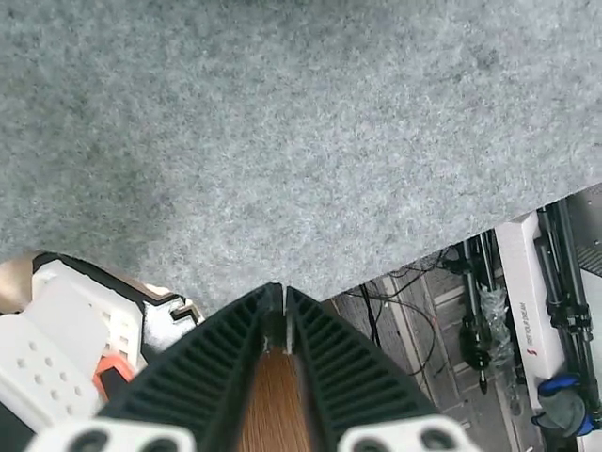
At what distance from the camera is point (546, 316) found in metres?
1.063

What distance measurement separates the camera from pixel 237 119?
0.224m

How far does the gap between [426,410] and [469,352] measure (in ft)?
4.171

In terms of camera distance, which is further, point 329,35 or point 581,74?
point 581,74

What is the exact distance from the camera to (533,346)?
3.677ft

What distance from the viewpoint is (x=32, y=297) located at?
0.226 metres

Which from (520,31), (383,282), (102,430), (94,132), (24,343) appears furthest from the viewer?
(383,282)

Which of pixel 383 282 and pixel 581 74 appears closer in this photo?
pixel 581 74

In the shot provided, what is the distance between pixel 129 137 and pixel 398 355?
3.846 feet

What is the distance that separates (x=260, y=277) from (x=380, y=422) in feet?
0.589

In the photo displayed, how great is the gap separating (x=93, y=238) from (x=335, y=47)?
0.537ft

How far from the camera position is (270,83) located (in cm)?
22.2

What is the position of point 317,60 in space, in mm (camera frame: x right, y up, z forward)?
(4, 87, 223)

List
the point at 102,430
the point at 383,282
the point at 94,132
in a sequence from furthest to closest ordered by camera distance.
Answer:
the point at 383,282 > the point at 94,132 > the point at 102,430

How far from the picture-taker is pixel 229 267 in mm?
250

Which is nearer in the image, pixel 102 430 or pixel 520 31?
pixel 102 430

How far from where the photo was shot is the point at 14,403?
0.146m

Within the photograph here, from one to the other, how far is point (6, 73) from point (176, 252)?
11.7cm

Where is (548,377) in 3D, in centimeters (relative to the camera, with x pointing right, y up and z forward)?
(62.3, -39.3, 111.1)

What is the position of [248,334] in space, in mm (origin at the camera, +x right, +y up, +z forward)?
(-16, -28, 109)

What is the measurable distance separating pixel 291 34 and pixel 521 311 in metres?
1.100

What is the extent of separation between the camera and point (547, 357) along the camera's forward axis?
1092 mm

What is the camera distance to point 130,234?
0.761ft
